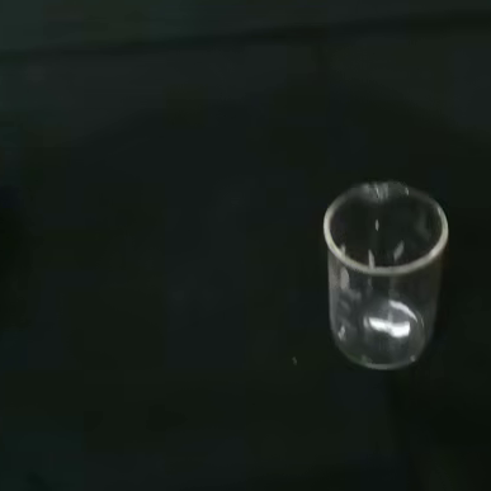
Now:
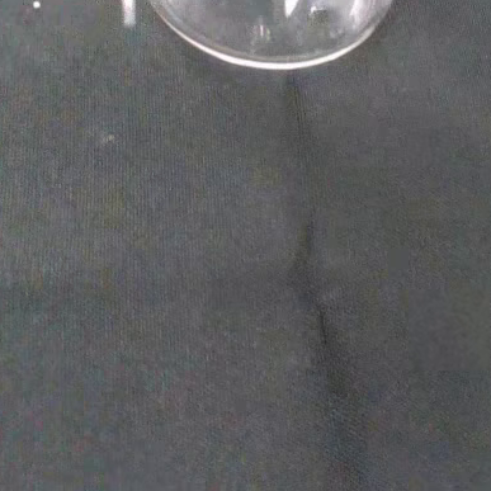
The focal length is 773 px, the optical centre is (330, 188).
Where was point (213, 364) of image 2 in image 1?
out of view
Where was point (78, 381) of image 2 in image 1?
out of view
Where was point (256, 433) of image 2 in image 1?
out of view
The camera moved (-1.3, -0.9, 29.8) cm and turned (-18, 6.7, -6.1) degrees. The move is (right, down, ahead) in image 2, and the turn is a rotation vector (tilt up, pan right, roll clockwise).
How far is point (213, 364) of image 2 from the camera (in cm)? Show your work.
Match in image 1: out of view, so can't triangulate
Estimated depth ≈ 16.6 cm
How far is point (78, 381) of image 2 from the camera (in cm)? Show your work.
Match in image 1: out of view, so can't triangulate
Estimated depth ≈ 16.1 cm
